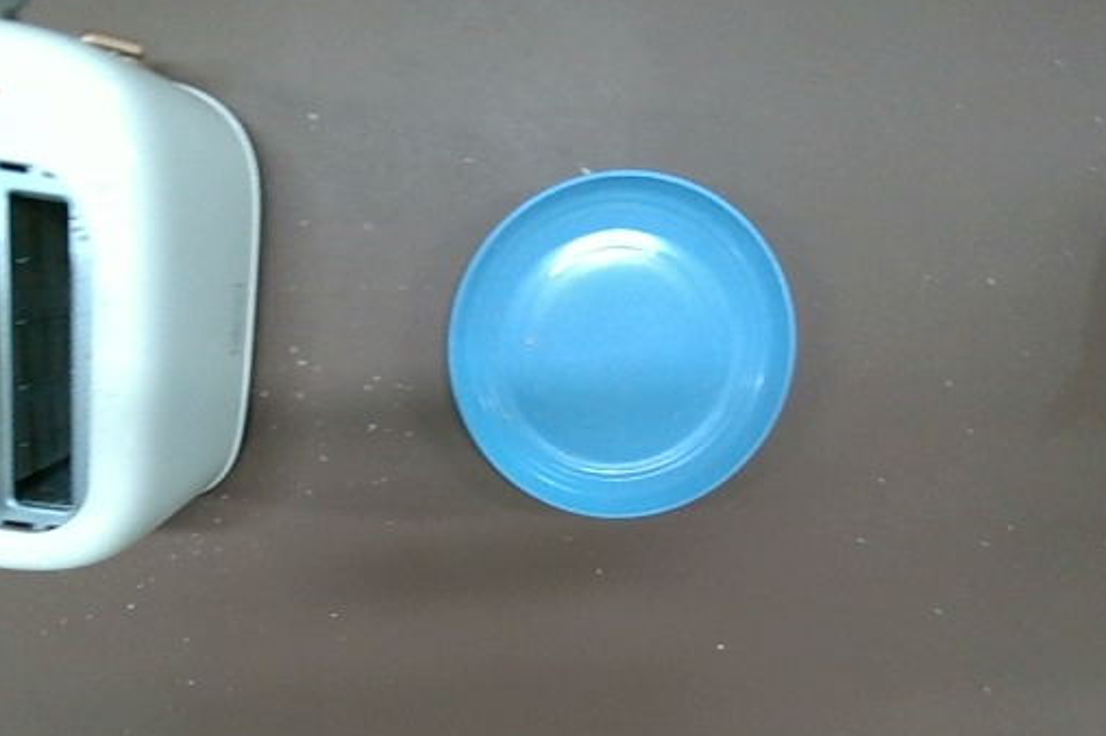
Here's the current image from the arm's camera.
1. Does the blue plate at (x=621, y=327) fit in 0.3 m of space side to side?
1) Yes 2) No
1
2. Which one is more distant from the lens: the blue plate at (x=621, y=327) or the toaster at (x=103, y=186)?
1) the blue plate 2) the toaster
1
